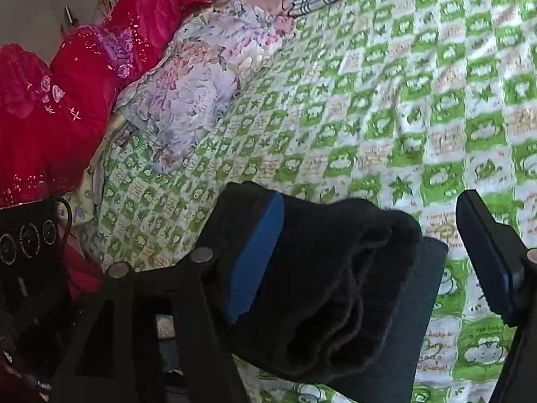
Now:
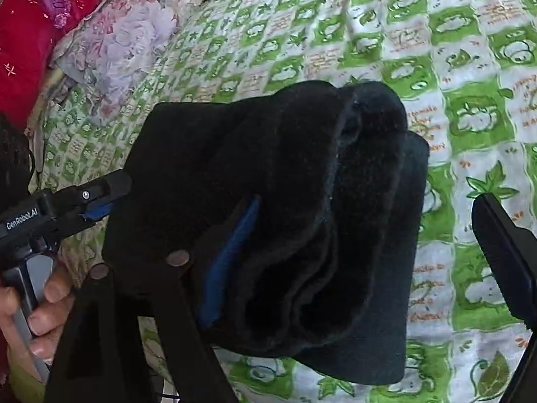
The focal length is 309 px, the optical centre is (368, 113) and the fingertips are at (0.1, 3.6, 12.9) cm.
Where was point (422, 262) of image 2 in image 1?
[437, 330]
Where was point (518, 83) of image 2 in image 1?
[528, 197]
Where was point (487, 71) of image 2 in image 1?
[505, 185]
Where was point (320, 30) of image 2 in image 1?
[372, 123]
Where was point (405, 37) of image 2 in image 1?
[444, 141]
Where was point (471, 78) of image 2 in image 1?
[492, 190]
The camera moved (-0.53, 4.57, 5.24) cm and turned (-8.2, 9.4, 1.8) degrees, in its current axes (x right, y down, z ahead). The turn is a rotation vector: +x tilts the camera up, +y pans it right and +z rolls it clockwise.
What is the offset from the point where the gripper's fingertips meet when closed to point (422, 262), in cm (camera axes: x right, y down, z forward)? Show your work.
Match in image 1: (437, 330)
Lens distortion: too large to triangulate
Depth by eye ≈ 13.8 cm
Right of the camera ≈ 2.7 cm
Down from the camera ≈ 7.4 cm
Offset = (right, down, depth) − fingertips = (2.7, 7.4, 13.8) − (0.1, 3.6, 12.9) = (2.6, 3.8, 0.9) cm
If I closed now, would that point be between the fingertips? no
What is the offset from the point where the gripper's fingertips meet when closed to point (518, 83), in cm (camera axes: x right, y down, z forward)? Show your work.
Match in image 1: (528, 197)
Lens distortion: too large to triangulate
Depth by eye ≈ 16.9 cm
Right of the camera ≈ 9.0 cm
Down from the camera ≈ -1.8 cm
Offset = (right, down, depth) − fingertips = (9.0, -1.8, 16.9) − (0.1, 3.6, 12.9) = (8.9, -5.4, 4.0) cm
If I closed now, would that point be between the fingertips? no
